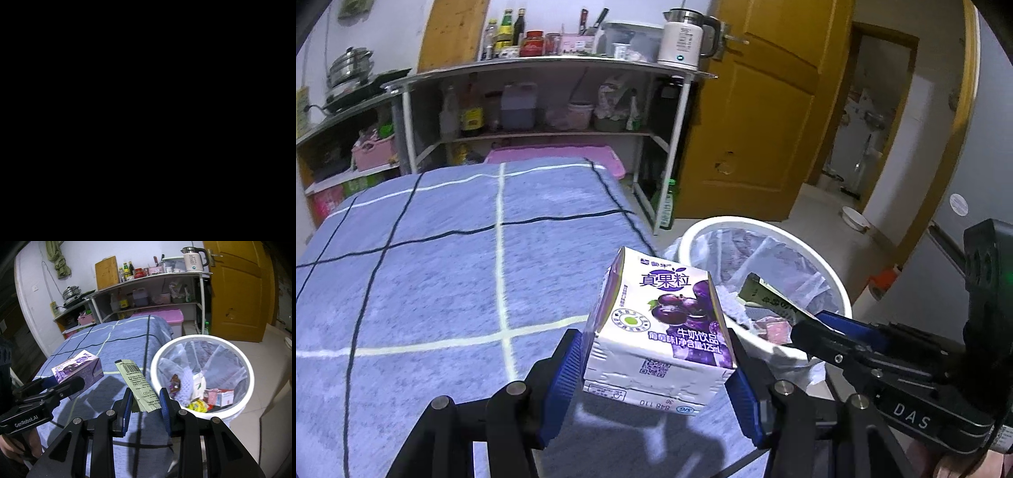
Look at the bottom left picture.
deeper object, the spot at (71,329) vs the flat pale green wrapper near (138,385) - the spot at (71,329)
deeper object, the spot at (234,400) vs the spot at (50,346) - the spot at (50,346)
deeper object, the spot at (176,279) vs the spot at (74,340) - the spot at (176,279)
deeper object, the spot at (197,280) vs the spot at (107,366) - the spot at (197,280)
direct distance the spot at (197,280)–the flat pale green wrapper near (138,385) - 134 cm
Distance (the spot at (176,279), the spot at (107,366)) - 105 cm
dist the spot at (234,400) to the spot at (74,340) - 73 cm
